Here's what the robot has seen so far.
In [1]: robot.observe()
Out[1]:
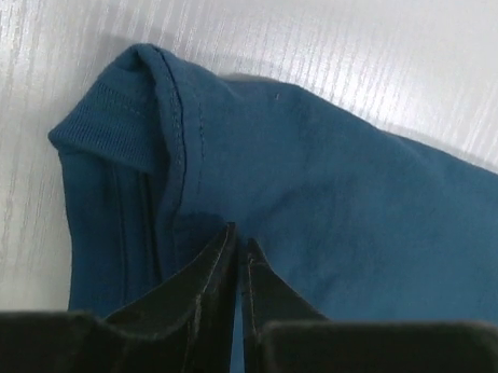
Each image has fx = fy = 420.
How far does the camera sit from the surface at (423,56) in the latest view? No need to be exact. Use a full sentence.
The camera's distance to the surface at (423,56) in the latest view comes out to 163 mm.
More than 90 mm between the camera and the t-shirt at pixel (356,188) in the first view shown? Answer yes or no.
yes
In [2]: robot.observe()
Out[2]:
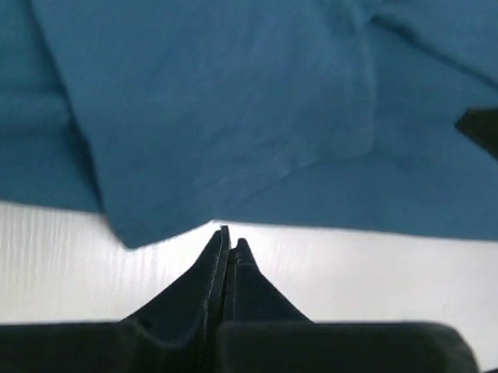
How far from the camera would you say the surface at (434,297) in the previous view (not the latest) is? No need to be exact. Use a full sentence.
The camera's distance to the surface at (434,297) in the previous view (not the latest) comes out to 191 mm.
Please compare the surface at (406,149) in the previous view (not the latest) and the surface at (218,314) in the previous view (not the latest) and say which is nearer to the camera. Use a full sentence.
In the comparison between the surface at (406,149) in the previous view (not the latest) and the surface at (218,314) in the previous view (not the latest), the closer to the camera is the surface at (218,314) in the previous view (not the latest).
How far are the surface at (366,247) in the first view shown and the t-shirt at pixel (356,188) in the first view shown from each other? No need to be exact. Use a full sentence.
The distance of the surface at (366,247) in the first view shown from the t-shirt at pixel (356,188) in the first view shown is about 26 mm.
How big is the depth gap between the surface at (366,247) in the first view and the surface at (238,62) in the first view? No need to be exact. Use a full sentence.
The extra depth of the surface at (366,247) in the first view over the surface at (238,62) in the first view is 25 mm.
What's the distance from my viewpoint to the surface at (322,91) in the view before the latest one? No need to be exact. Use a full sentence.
From where the picture was taken, the surface at (322,91) in the view before the latest one is about 155 mm away.
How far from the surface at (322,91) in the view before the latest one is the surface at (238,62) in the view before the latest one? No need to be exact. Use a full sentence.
The surface at (238,62) in the view before the latest one and the surface at (322,91) in the view before the latest one sit about 34 mm from each other.
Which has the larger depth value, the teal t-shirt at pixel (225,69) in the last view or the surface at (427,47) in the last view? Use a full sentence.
Comparing the teal t-shirt at pixel (225,69) in the last view with the surface at (427,47) in the last view, the object at greater depth is the surface at (427,47) in the last view.
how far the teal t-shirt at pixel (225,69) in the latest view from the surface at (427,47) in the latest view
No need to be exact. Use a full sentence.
As the crow flies, the teal t-shirt at pixel (225,69) in the latest view to the surface at (427,47) in the latest view is 173 mm.
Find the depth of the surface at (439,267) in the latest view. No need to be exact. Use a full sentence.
Looking through the camera, the surface at (439,267) in the latest view is about 380 mm away.
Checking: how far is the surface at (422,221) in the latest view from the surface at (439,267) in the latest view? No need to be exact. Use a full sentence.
From the surface at (422,221) in the latest view to the surface at (439,267) in the latest view it is 64 mm.
